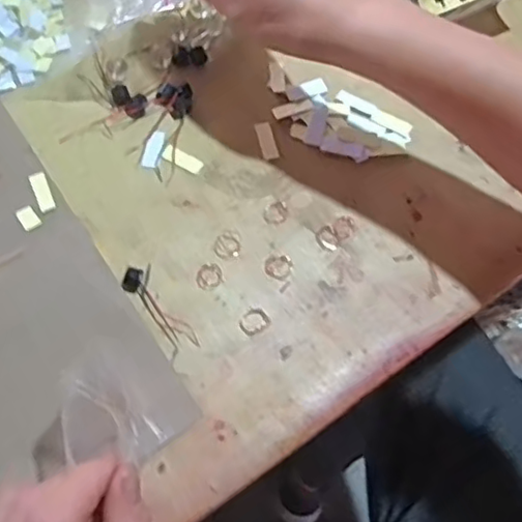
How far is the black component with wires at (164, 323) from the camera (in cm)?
37.4
